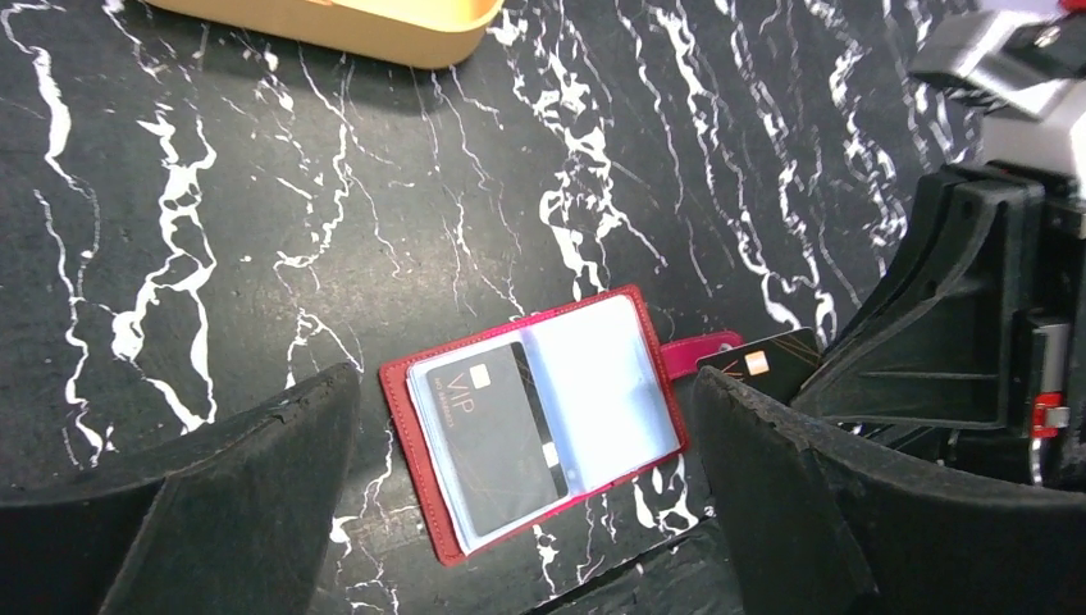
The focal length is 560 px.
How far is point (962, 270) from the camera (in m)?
0.208
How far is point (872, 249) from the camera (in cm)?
43.1
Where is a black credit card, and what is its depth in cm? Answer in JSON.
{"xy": [500, 441], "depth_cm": 28.0}
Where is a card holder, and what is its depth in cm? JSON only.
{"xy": [533, 406], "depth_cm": 29.1}
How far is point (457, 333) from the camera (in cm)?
29.1
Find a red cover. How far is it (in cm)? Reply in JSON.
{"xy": [393, 370], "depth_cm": 27.2}
